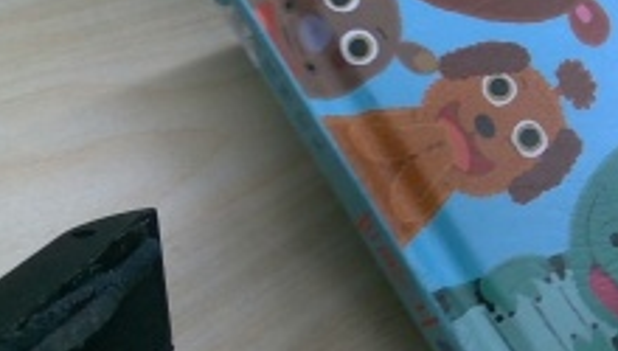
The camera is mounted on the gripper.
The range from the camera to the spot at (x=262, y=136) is 160 millimeters.
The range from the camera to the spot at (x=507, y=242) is 100 millimeters.
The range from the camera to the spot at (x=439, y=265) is 99 millimeters.
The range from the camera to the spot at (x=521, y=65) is 95 millimeters.
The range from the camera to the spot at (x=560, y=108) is 92 millimeters.
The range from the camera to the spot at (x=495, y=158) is 102 millimeters.
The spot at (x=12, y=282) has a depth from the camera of 71 millimeters.
